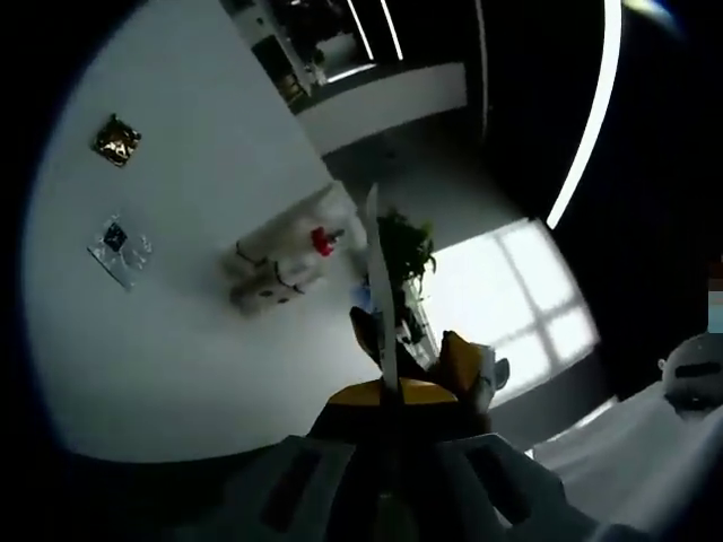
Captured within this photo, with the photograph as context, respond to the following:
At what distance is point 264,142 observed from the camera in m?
0.493

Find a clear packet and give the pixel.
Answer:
(118, 243)

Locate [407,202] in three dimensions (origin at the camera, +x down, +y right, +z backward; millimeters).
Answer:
(-922, 268, -2810)

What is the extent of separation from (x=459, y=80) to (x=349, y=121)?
1.425 meters

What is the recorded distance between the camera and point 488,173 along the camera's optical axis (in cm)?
276.2

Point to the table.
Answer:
[170,361]

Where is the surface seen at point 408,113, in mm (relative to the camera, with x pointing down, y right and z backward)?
(-1981, 277, -2371)

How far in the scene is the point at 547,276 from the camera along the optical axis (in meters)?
2.253

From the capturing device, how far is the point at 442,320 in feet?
7.745

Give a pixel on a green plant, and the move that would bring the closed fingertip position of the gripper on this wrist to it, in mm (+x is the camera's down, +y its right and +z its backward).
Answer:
(409, 243), offset (-205, 110, -925)

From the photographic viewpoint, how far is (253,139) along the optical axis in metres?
0.432

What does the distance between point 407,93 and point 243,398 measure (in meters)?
2.958

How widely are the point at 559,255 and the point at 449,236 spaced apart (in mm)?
1409

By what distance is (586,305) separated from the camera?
6.660 feet

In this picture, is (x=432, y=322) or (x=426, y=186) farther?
(x=426, y=186)

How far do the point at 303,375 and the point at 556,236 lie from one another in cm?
309.2

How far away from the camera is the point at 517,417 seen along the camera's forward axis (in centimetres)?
177.9

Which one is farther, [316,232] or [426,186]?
[426,186]

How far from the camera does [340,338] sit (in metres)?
0.559

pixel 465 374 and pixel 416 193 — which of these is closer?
pixel 465 374
